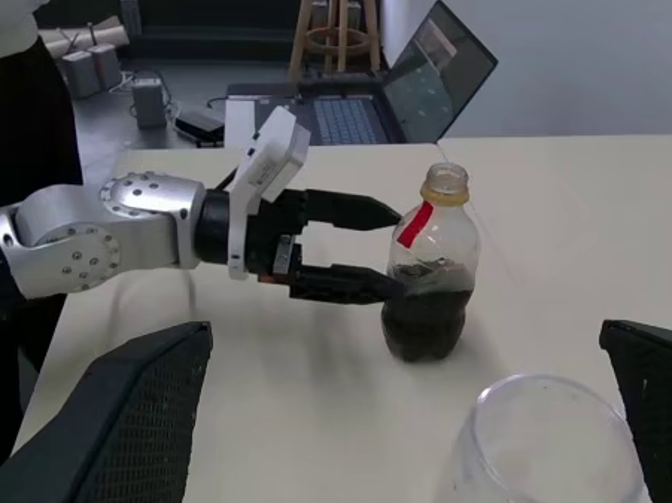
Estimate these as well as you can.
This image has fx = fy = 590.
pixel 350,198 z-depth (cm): 43
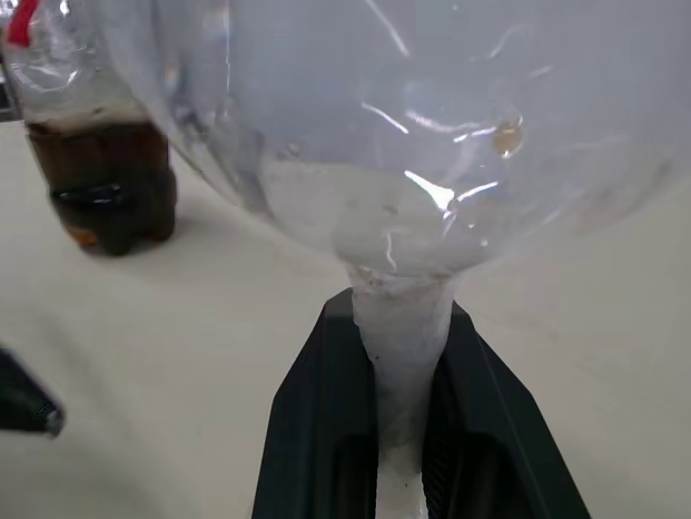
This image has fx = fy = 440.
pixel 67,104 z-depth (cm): 21
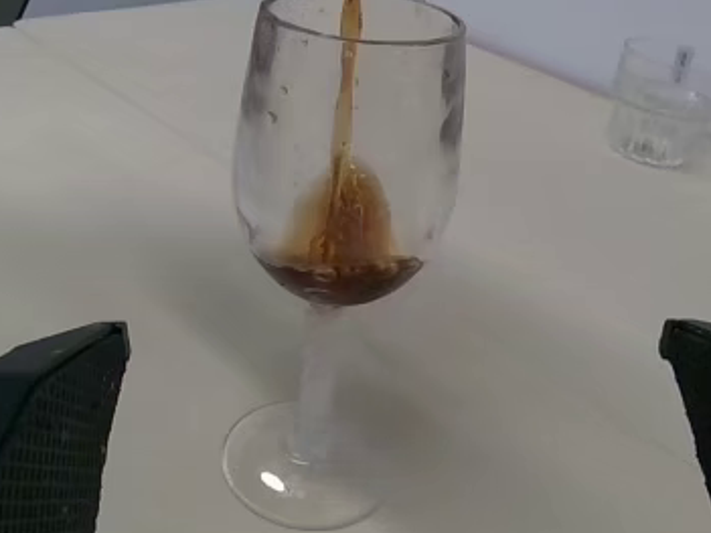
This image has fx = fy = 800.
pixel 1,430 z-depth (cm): 7
